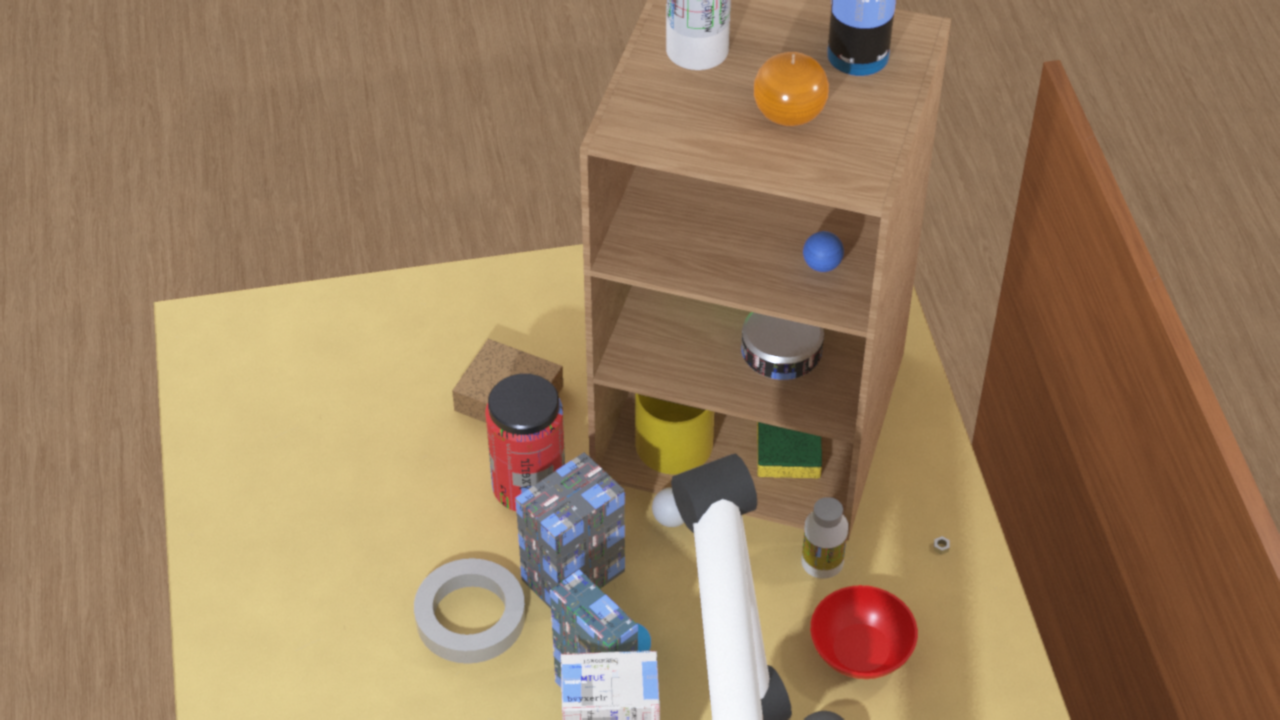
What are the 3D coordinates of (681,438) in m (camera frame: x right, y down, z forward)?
(0.045, 0.084, 2.328)

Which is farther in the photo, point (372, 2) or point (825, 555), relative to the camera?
point (372, 2)

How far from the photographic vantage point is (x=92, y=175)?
382.5 centimetres

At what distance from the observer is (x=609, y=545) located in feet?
7.352

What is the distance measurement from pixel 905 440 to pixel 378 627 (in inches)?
24.43

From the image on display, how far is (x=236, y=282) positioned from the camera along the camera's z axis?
3.659m

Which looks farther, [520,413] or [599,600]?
[520,413]

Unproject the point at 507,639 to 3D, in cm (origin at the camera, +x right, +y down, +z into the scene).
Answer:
(-13.6, 28.7, 222.5)

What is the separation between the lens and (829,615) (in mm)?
2243

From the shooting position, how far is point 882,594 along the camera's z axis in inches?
88.26

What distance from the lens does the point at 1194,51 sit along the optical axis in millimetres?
4034

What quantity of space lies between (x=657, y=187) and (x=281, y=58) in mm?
1988

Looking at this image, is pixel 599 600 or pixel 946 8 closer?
pixel 599 600

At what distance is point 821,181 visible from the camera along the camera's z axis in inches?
77.53

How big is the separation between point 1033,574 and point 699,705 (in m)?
0.826

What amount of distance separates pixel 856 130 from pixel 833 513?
433mm

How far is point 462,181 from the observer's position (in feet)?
12.514
